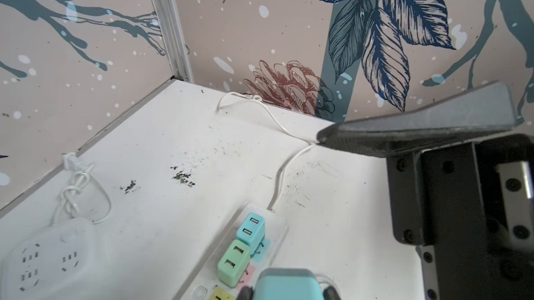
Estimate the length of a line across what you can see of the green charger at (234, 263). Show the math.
True size ≈ 3.2 cm
Opposite edges: (222, 256), (245, 269)
Size in the image = sqrt((245 - 222)^2 + (269 - 256)^2) = 26 px
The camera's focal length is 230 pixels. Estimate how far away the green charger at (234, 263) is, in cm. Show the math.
Distance = focal length * true size / size in the image = 230 * 3.2 / 26 = 28.3 cm
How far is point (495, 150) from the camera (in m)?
0.114
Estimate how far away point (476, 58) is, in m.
0.459
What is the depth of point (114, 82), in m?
0.547
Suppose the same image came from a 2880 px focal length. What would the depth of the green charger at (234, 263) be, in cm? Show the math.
Distance = focal length * true size / size in the image = 2880 * 3.2 / 26 = 354.5 cm
